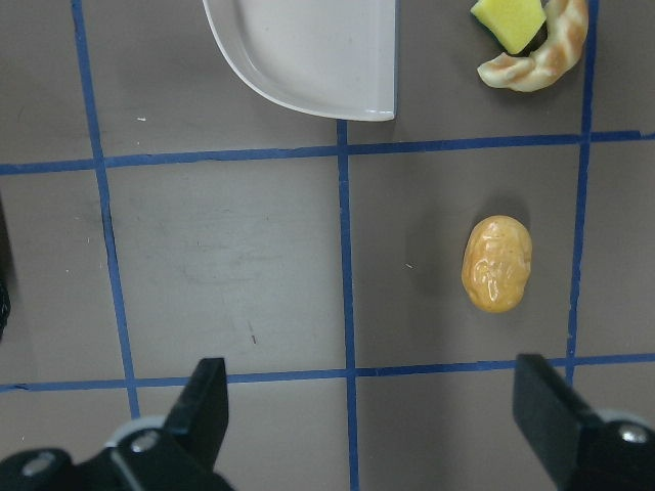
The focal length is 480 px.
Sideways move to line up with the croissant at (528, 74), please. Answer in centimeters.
right by 15.7 cm
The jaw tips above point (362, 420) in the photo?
yes
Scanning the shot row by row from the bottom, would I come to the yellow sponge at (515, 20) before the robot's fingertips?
no
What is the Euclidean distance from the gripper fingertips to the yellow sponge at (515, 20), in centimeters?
38.2 cm
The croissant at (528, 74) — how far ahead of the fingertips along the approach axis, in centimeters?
31.2 cm
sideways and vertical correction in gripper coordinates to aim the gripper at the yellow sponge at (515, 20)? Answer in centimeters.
right by 14.0 cm; up by 17.7 cm
